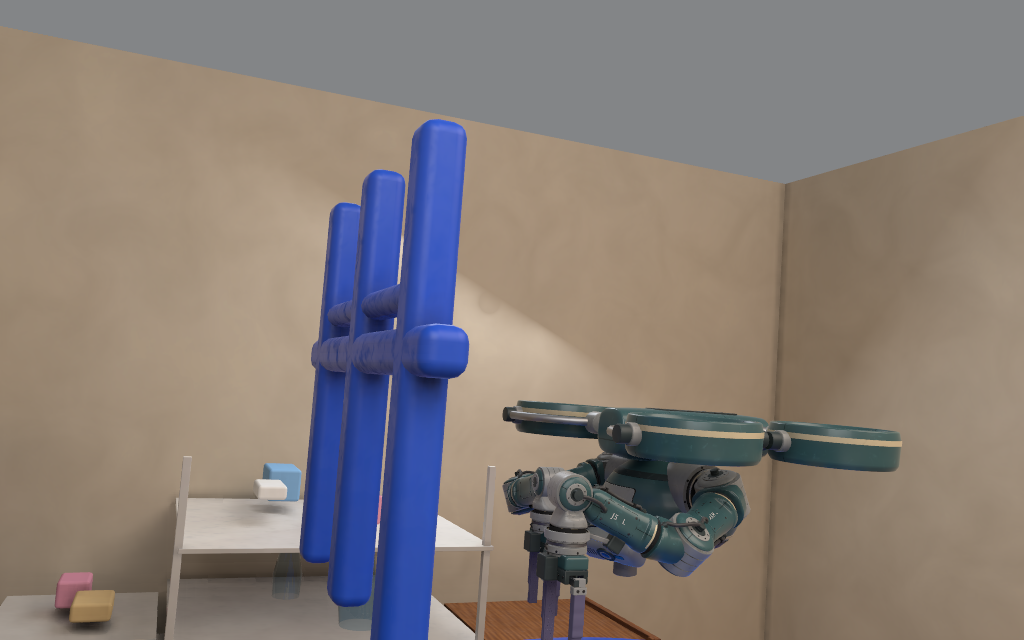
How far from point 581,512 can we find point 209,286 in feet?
8.389

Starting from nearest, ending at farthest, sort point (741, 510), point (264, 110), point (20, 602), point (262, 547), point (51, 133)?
point (741, 510) < point (262, 547) < point (20, 602) < point (51, 133) < point (264, 110)

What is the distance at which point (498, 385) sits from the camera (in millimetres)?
3842

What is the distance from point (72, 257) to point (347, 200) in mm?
1106

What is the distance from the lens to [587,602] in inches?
145.50

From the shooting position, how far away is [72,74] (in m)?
3.214

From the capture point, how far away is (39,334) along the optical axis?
3.130m

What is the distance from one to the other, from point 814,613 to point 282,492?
2710 millimetres

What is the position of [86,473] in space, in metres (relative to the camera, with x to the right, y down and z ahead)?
(-1.642, 0.592, 3.169)

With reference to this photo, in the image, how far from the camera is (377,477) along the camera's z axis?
120.6cm

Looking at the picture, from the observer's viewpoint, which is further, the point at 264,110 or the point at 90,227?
the point at 264,110

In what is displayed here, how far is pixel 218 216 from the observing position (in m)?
3.398

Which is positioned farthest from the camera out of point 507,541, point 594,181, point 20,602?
point 594,181

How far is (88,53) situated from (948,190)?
3.617 metres

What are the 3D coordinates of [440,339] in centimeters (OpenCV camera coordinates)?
(-7.7, 2.1, 88.9)

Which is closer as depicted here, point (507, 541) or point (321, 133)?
point (321, 133)

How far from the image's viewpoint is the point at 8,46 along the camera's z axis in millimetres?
3134

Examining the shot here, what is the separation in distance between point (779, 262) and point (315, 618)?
119.26 inches

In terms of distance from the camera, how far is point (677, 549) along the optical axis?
1279 mm

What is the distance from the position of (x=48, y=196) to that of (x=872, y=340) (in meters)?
3.606

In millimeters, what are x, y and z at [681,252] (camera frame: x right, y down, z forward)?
(881, -351, 4269)

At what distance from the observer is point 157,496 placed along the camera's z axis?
10.700ft

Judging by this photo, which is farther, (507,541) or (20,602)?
(507,541)
